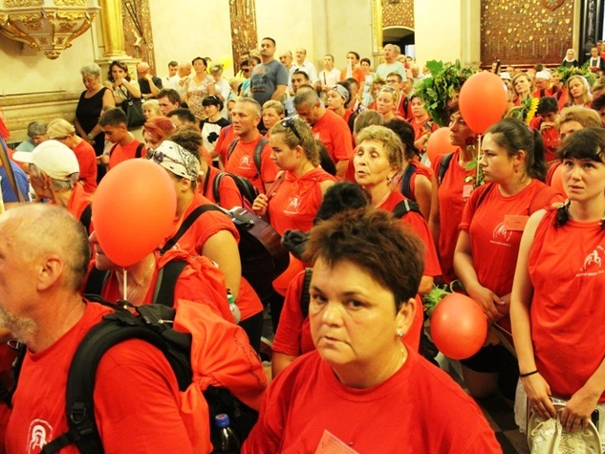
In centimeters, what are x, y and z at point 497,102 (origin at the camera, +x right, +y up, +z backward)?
(125, 80, -444)

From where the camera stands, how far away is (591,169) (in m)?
2.99

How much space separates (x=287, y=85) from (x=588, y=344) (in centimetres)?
762

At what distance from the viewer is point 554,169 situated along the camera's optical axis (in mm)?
4467

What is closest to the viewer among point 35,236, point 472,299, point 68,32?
point 35,236

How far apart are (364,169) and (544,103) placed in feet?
11.0

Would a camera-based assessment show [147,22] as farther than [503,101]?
Yes

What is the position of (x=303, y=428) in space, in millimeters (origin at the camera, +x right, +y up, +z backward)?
(3, -533, -1826)

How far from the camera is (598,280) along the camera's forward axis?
2.90 metres

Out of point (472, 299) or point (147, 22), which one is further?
point (147, 22)

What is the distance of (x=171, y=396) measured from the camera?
188 centimetres

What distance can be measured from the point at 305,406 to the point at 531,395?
1617 millimetres

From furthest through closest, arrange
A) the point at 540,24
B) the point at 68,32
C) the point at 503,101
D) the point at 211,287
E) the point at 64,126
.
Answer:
the point at 540,24, the point at 68,32, the point at 64,126, the point at 503,101, the point at 211,287

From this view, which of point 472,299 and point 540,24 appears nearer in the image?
point 472,299

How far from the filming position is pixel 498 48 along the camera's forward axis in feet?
61.5

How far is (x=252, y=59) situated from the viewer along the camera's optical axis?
12384 mm

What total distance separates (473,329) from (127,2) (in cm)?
1262

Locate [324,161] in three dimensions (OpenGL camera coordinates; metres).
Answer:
(0.18, 0.54, -5.71)

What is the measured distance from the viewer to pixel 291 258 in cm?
377

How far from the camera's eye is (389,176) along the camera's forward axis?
3.75 m

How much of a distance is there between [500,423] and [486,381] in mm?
295

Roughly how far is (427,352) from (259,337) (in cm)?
86

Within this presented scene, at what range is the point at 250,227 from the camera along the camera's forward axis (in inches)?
135
